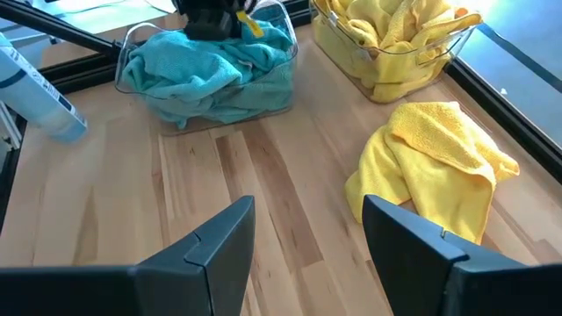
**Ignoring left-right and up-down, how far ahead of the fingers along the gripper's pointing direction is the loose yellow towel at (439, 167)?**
24.3 cm

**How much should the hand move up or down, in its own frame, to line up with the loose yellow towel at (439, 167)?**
8.3 cm down

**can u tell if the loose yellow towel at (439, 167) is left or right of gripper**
Right

